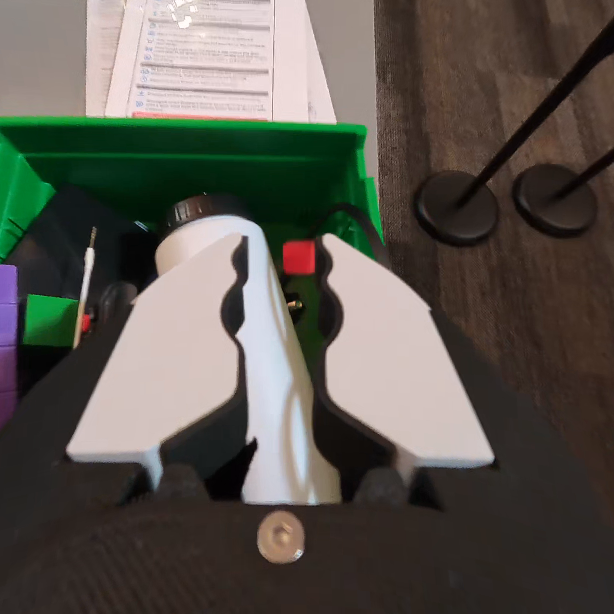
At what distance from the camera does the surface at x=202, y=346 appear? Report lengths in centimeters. 8.4 cm.
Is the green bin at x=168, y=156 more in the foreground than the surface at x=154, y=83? Yes.
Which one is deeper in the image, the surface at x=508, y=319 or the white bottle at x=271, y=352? The surface at x=508, y=319.
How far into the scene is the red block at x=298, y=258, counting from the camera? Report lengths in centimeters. 21.8 cm.
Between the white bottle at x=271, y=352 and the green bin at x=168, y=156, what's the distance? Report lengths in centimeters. 13.5 cm.
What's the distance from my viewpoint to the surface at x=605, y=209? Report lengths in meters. 1.230 m.
